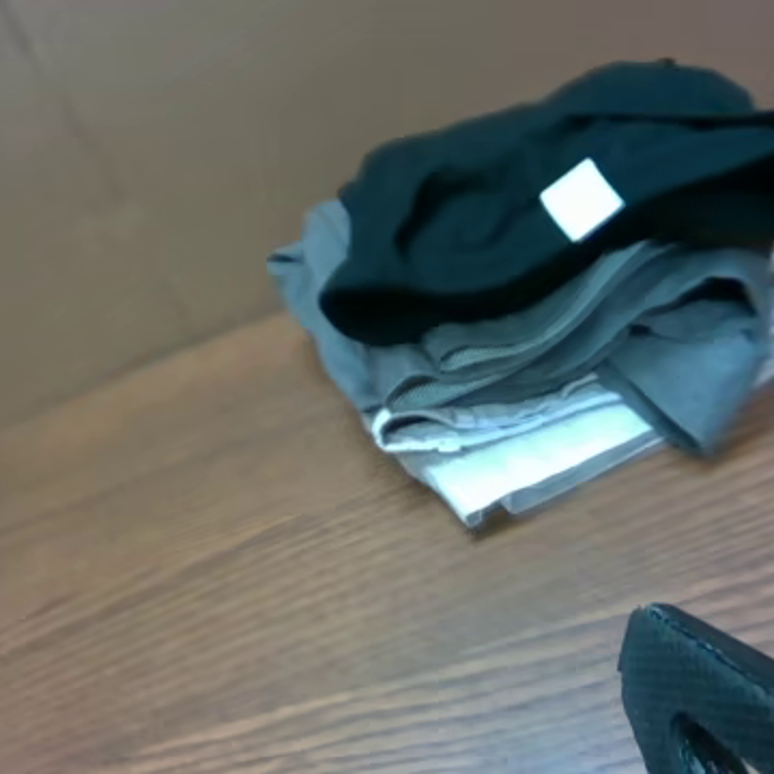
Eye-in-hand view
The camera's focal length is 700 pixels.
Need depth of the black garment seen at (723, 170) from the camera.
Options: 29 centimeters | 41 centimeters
29 centimeters
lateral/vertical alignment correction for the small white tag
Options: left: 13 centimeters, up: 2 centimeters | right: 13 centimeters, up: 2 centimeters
right: 13 centimeters, up: 2 centimeters
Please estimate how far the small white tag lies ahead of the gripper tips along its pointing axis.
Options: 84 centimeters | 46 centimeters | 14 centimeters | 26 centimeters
26 centimeters
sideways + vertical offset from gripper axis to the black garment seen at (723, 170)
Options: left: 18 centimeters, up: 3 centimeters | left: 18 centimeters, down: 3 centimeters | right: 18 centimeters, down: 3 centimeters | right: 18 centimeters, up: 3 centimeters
right: 18 centimeters, up: 3 centimeters
